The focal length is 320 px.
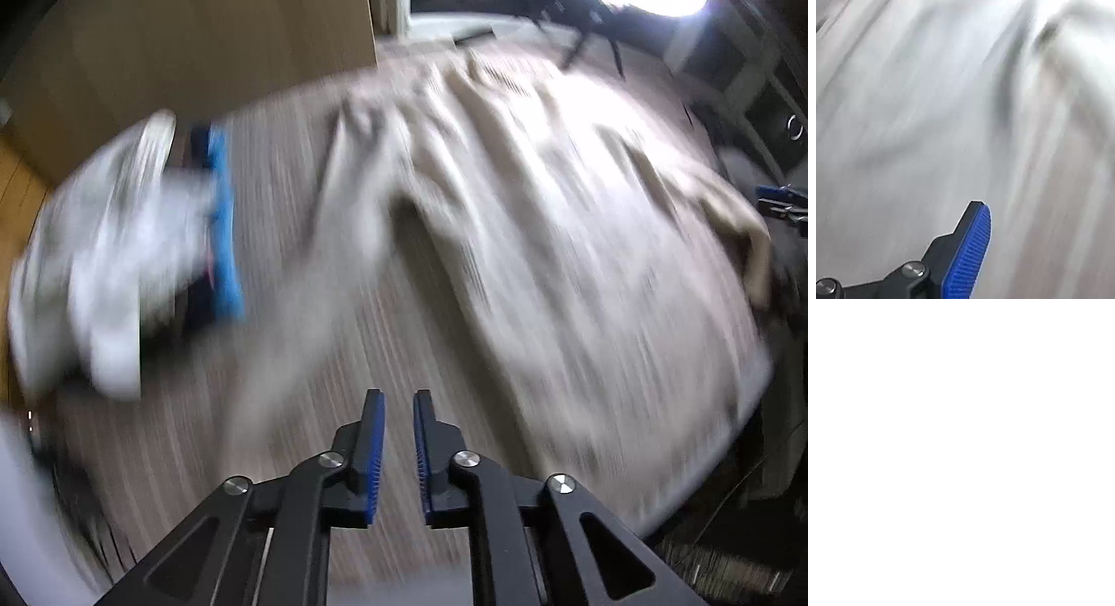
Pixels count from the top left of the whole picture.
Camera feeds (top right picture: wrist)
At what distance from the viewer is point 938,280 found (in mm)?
79

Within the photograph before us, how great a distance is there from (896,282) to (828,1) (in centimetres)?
44.5

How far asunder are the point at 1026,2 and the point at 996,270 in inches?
9.10

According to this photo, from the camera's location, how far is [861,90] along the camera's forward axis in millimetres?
304

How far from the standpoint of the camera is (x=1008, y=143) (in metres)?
0.231

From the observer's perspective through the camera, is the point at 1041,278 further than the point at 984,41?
No

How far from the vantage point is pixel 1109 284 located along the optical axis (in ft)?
0.580

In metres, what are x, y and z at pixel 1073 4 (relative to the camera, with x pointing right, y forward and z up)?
(0.092, 0.250, 0.131)

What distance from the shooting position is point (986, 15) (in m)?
0.279

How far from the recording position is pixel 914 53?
0.294m

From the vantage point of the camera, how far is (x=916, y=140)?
26.0 cm

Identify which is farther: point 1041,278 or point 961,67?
point 961,67

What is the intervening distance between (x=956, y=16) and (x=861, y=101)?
0.124 metres

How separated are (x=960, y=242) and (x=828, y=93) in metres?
0.290

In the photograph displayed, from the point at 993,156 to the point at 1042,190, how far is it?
0.146ft

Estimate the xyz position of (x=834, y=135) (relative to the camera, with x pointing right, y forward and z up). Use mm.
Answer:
(-135, 300, 11)

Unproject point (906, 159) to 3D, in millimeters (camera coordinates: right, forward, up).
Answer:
(-49, 259, -9)

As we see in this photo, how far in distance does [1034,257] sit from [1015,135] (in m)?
0.089

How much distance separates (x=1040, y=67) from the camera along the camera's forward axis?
24.1cm

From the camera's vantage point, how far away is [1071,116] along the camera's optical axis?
220 millimetres
